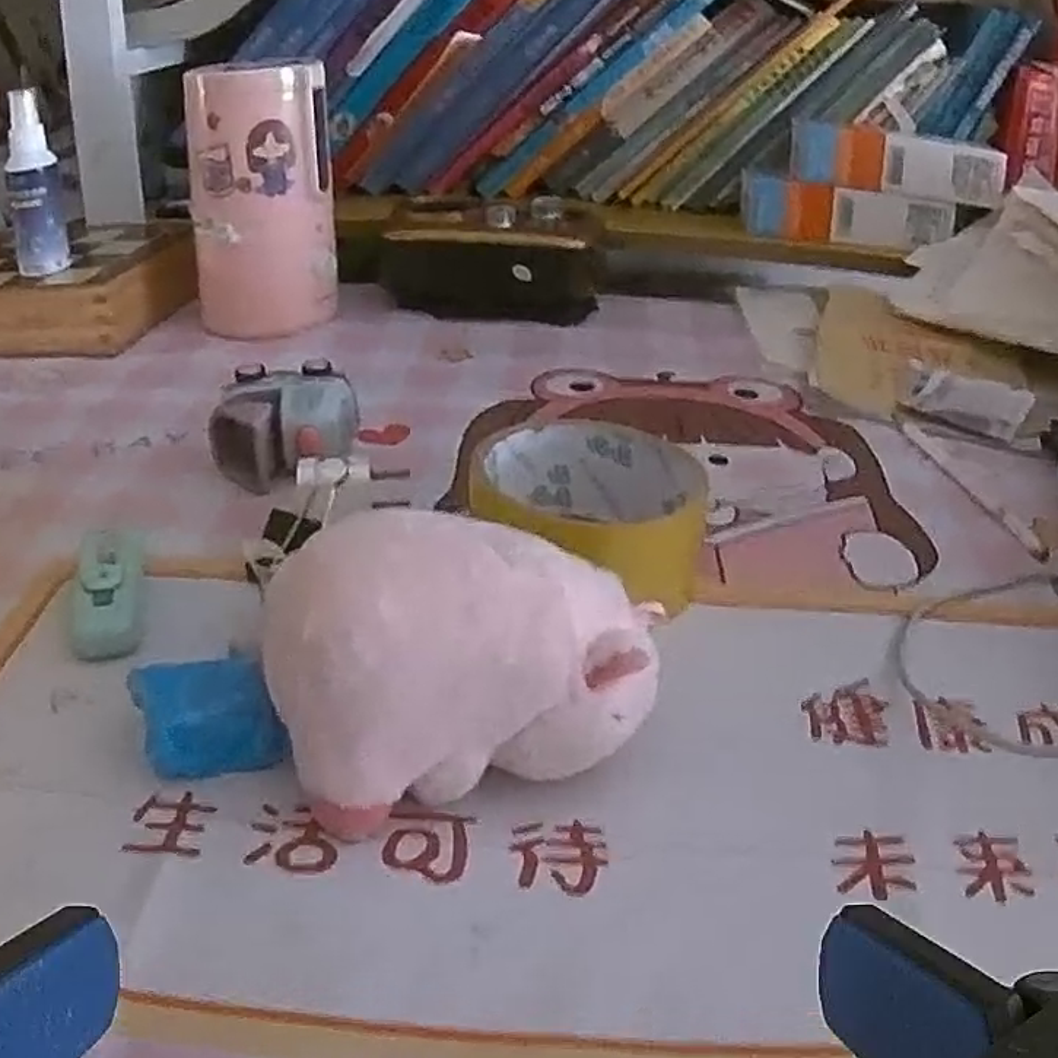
> In a left-right flipped copy of this picture, which side would the pink cylinder at (264, 199) be on relative to the pink plush pig, right or left?
Right
> Going by the picture, should the blue toy be shifted left or right to make it less off-centre?
Right
> Suppose the robot picks up the pink plush pig, then the pink cylinder at (264, 199). Which way does its hand move between the picks, right or left?
Left
> If a depth image from this camera shows near things brighter, would the blue toy appear darker than the pink cylinder at (264, 199)?
No
